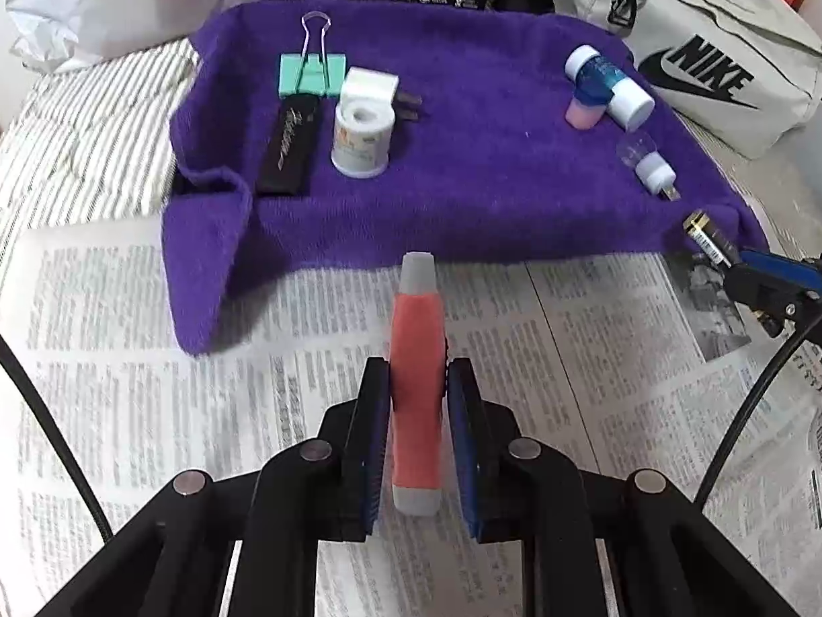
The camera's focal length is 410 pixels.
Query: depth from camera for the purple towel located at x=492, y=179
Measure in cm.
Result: 22.3 cm.
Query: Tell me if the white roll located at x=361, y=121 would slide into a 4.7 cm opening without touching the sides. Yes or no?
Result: Yes.
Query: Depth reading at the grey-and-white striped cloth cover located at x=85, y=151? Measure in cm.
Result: 19.1 cm.
